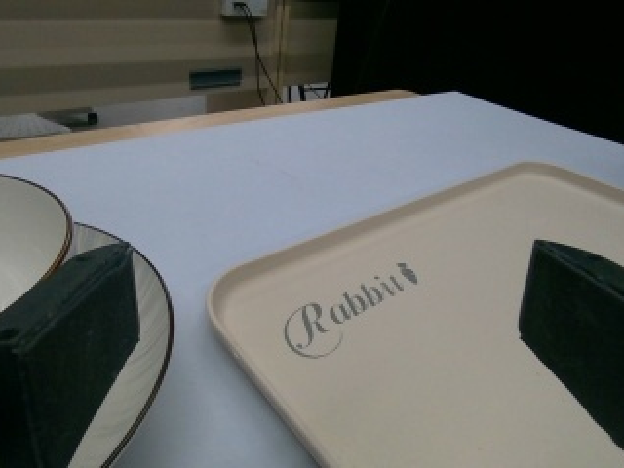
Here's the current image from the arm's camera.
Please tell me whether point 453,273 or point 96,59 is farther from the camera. point 96,59
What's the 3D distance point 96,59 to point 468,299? approximately 1301mm
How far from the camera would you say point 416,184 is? approximately 379mm
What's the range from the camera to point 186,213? approximately 293mm
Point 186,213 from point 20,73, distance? approximately 1133mm
